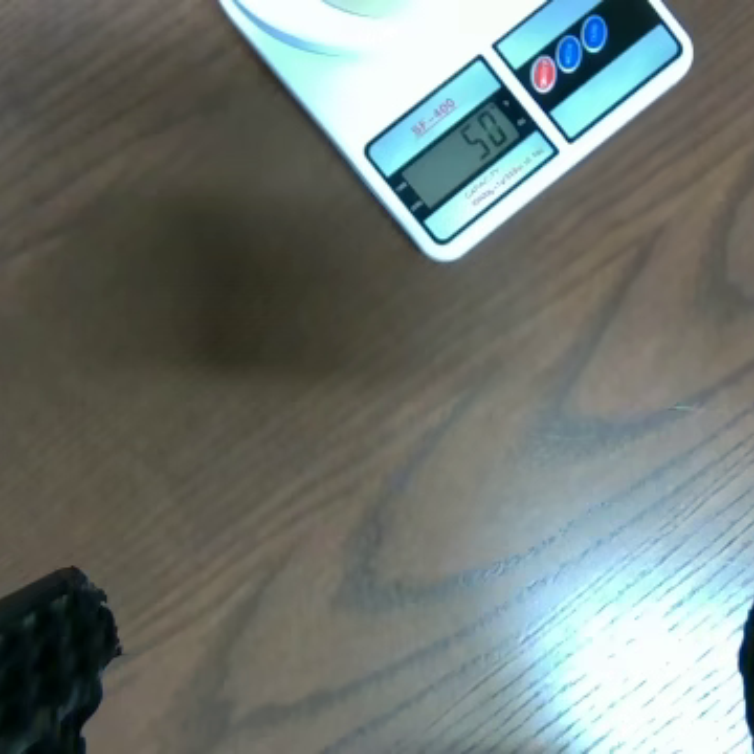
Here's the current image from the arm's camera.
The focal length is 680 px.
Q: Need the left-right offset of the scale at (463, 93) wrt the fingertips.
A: 0.6 inches to the right
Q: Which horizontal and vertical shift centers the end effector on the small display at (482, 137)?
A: 0.9 inches to the right, 1.4 inches up
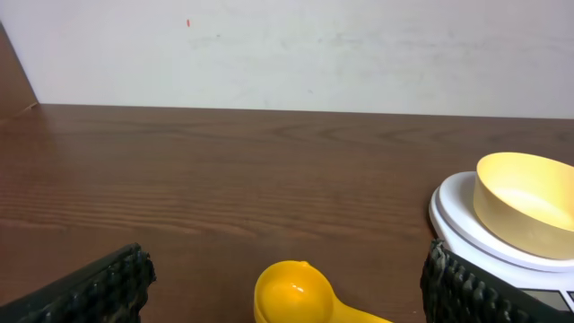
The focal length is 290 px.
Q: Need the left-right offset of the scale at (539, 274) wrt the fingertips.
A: 8.8 inches to the right
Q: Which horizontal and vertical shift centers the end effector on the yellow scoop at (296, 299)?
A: 0.3 inches to the right, 5.5 inches down
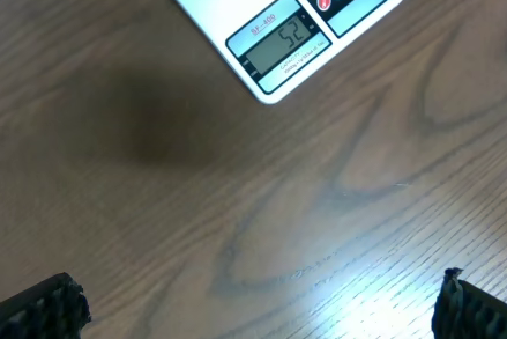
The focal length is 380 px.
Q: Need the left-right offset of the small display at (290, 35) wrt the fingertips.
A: 0.9 inches to the right
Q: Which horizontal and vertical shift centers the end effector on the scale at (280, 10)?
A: 0.6 inches to the right, 2.1 inches up
